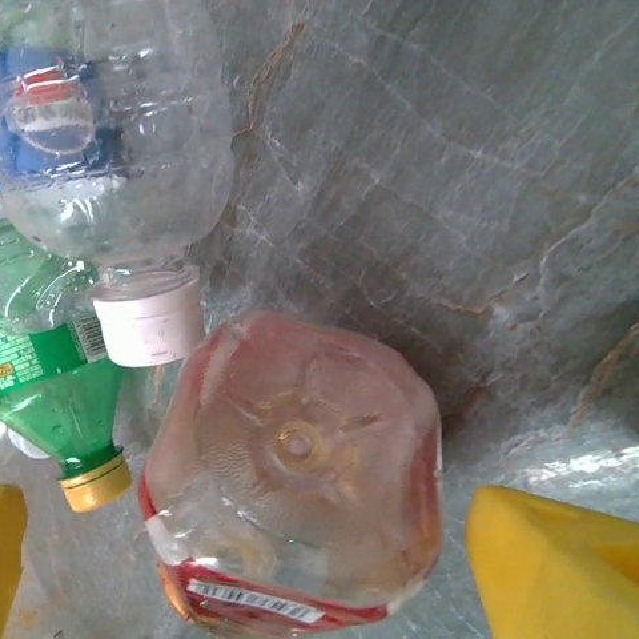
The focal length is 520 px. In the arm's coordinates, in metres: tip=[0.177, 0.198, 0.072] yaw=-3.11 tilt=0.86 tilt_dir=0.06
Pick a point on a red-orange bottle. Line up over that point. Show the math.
Red-orange bottle: pixel (294, 466)
Going straight down, the gripper lands at: (248, 510)
Error right in the picture: about 0.001 m
Error up in the picture: about 0.006 m
Picture right, in the arm's axes = (cos(yaw), sin(yaw)) = (cos(-3.11), sin(-3.11)) = (-1.000, -0.032)
Picture up, in the arm's axes = (-sin(yaw), cos(yaw)) = (0.032, -1.000)
Move = error right * picture right + error up * picture up = 0.001 * (-1.000, -0.032) + 0.006 * (0.032, -1.000) = (-0.001, -0.006) m
Target = tip + move = (0.177, 0.198) + (-0.001, -0.006) = (0.176, 0.192) m
Length of the move = sqrt((-0.001)^2 + (-0.006)^2) = 0.006 m
Lined up already (within 0.02 m)? 0.006 < 0.02, so yes
